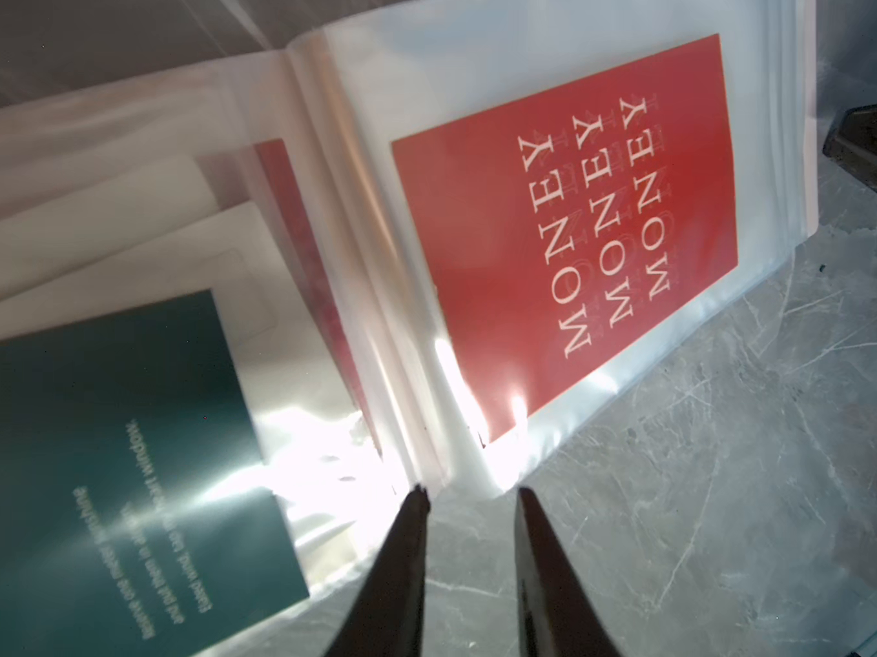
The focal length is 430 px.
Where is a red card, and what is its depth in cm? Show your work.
Location: (571, 194)
Edges: (551, 89), (634, 340)
Size in pixels = sqrt((634 - 551)^2 + (340 - 89)^2) = 264 px
Physical size: about 9.4 cm
Depth = focal length * physical size / size in pixels = 430 * 9.4 / 264 = 15.3 cm
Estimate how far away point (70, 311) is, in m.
0.092
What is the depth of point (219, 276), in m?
0.099
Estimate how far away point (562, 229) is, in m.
0.143
